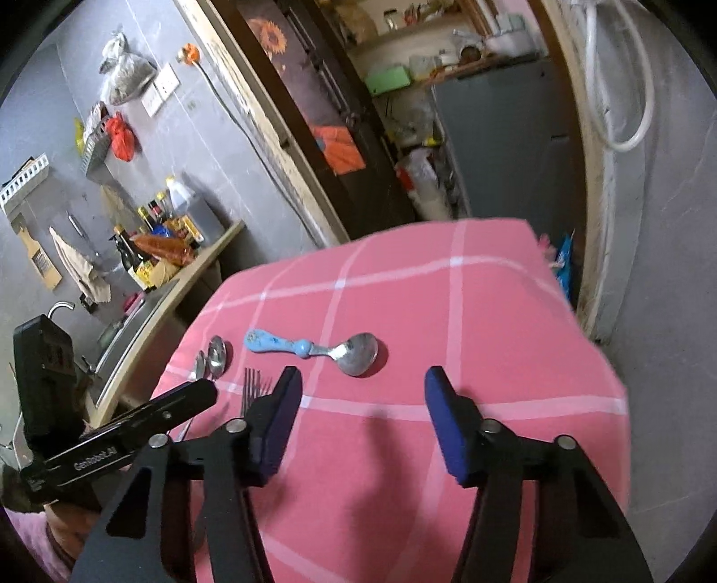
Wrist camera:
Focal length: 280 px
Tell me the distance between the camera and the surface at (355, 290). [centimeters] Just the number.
22.6
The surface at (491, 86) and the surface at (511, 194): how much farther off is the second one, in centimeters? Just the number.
24.2
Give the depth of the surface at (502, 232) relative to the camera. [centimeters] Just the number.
21.6
